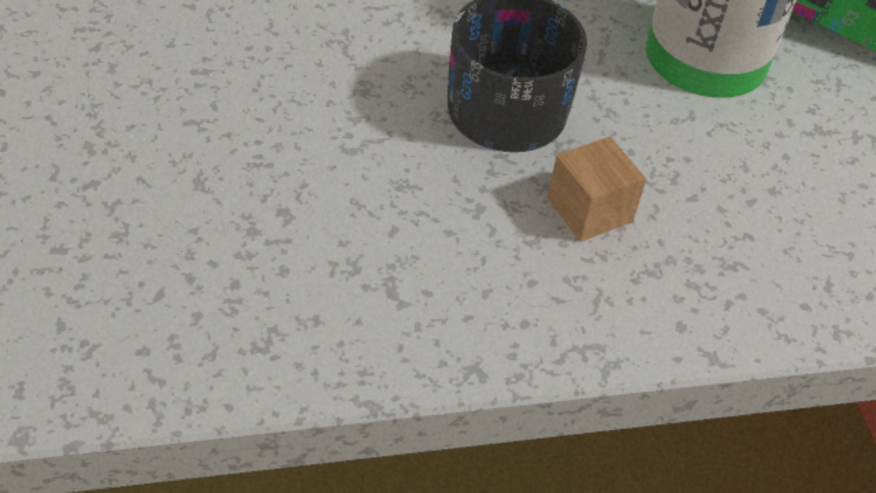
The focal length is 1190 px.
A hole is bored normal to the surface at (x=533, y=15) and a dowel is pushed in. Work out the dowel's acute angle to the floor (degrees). Approximately 1°
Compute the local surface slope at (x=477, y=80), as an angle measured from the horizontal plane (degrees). Approximately 90°
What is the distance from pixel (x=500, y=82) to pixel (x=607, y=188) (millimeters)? Approximately 63 millimetres
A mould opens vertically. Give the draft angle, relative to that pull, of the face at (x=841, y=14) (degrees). Approximately 0°
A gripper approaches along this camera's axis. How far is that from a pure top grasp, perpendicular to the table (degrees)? Approximately 40°
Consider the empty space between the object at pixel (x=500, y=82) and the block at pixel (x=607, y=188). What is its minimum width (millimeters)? Approximately 26 millimetres
